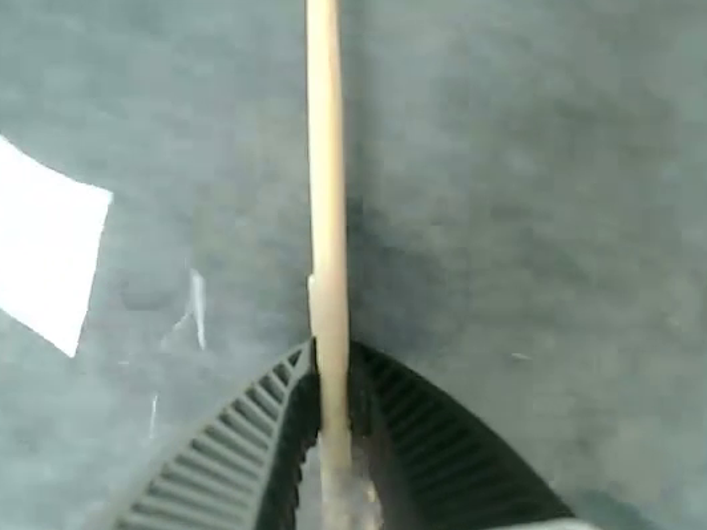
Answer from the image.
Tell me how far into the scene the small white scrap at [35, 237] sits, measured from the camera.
4.4 in or so.
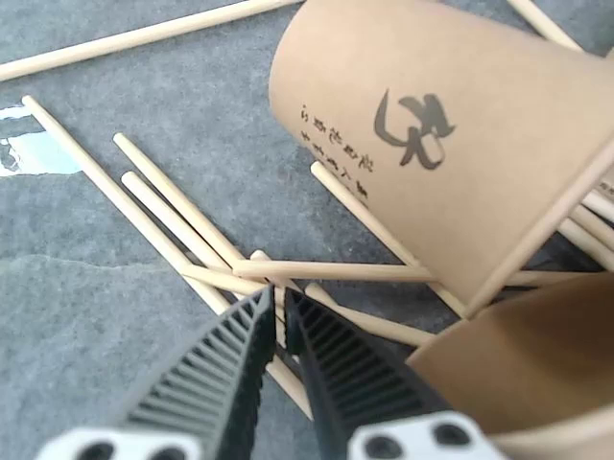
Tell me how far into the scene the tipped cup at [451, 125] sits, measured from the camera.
3.4 in or so.
